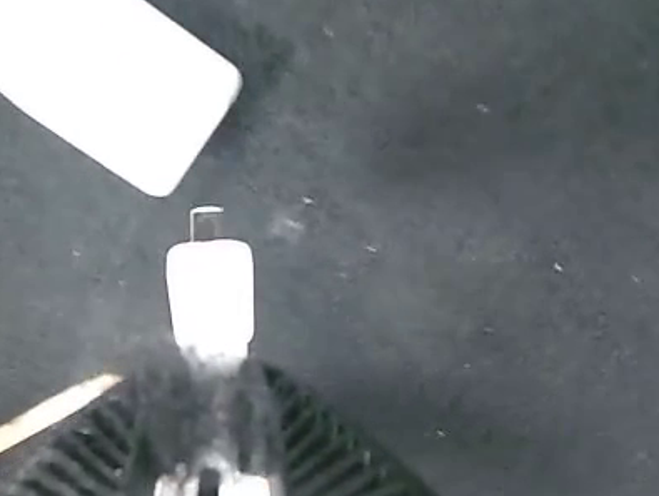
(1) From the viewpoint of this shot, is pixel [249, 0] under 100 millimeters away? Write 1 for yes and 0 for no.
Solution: 0
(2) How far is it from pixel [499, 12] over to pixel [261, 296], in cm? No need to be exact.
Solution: 9 centimeters
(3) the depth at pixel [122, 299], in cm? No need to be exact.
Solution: 20 centimeters
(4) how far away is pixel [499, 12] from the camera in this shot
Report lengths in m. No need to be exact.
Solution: 0.16 meters
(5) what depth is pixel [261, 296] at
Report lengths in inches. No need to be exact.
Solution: 8 inches
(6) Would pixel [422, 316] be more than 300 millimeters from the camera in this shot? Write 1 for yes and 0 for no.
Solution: 0
